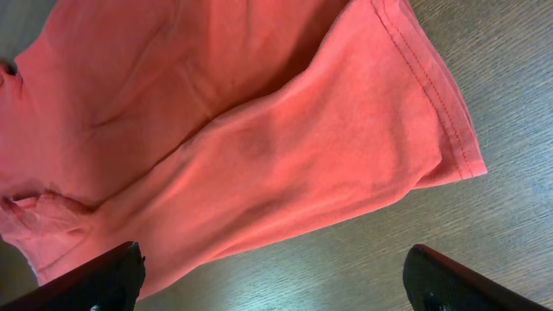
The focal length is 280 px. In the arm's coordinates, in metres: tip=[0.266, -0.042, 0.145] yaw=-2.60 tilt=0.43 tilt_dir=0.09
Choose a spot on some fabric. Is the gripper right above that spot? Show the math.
Fabric: pixel (219, 124)
Where the gripper would land: (345, 156)
Gap right in the image ≈ -0.121 m
Gap up in the image ≈ 0.019 m
Image right, in the arm's axes = (cos(yaw), sin(yaw)) = (cos(-2.60), sin(-2.60)) = (-0.857, -0.516)
Image up, in the arm's axes = (-sin(yaw), cos(yaw)) = (0.516, -0.857)
Move = gap right * image right + gap up * image up = -0.121 * (-0.857, -0.516) + 0.019 * (0.516, -0.857) = (0.114, 0.046) m
Target = tip + move = (0.266, -0.042) + (0.114, 0.046) = (0.380, 0.004) m
Distance to move = sqrt(0.114^2 + 0.046^2) = 0.123 m
Lined up (within 0.02 m)? 0.123 >= 0.02, so no
